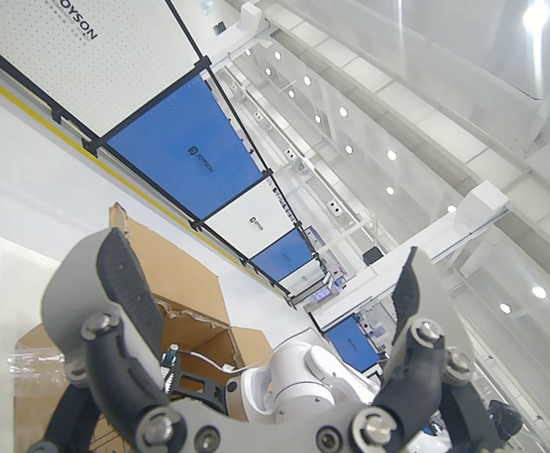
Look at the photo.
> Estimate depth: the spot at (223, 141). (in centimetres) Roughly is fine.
about 292 centimetres
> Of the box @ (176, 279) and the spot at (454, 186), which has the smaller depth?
the box @ (176, 279)
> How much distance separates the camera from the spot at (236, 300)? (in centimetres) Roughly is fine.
about 340 centimetres
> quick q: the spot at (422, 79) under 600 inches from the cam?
yes
